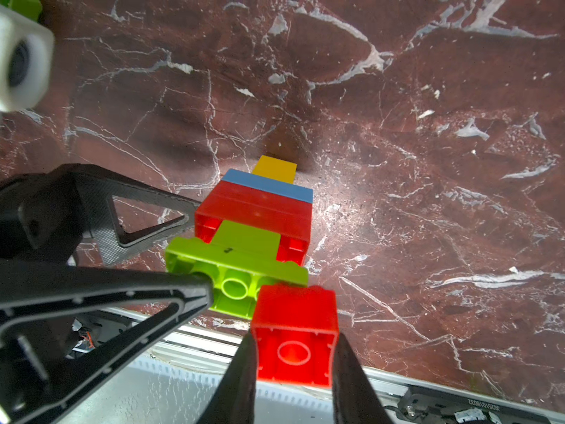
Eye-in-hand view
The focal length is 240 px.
Estimate the distance between the camera and point (129, 93). Use a full sentence.

In this image, the depth of point (129, 93) is roughly 20.8 cm.

What is the range offset of point (480, 272) behind point (262, 184)? Use a full sentence.

The difference in camera distance, point (480, 272) minus point (262, 184), is 7.2 cm.

Measure point (59, 248) to point (262, 184), straight line. Use a full sentence.

A string stretched from point (59, 248) to point (262, 184) would measure 12.3 cm.

Give me the depth of point (59, 248). Use a full sentence.

The distance from the camera to point (59, 248) is 14.4 cm.

Can you tell how far point (287, 380) is from the camera? Use a full sentence.

Point (287, 380) has a depth from the camera of 9.6 cm.

